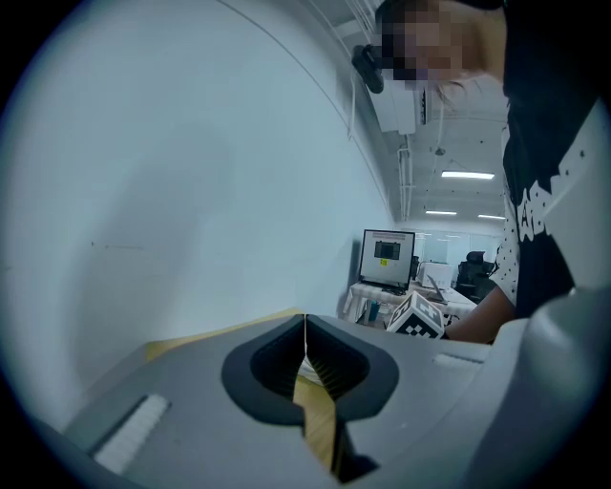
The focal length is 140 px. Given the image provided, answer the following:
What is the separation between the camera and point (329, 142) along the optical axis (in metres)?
0.843

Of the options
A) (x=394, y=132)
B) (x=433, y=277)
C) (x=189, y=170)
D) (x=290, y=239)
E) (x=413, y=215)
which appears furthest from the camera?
(x=413, y=215)

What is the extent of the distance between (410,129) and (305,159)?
2057mm

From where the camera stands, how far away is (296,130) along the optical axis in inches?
23.35

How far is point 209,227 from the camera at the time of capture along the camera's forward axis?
1.205ft

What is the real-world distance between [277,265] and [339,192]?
71.2 centimetres

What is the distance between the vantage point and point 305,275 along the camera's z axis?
2.469ft

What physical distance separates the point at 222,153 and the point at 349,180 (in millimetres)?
1036

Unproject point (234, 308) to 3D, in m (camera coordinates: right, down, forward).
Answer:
(-0.240, 0.224, 0.443)

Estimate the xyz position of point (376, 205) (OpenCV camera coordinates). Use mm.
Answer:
(1147, -605, 2111)

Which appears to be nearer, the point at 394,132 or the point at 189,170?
the point at 189,170

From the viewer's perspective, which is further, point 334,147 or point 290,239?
point 334,147

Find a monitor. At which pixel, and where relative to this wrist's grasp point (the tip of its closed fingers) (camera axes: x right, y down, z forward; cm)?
[388,257], offset (67.4, 5.7, 96.7)

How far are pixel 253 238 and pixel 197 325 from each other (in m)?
0.335

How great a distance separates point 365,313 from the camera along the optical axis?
2.053 m

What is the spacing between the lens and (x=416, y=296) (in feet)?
0.625

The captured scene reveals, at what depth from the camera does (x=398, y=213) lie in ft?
16.015

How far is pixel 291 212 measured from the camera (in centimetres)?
62.9
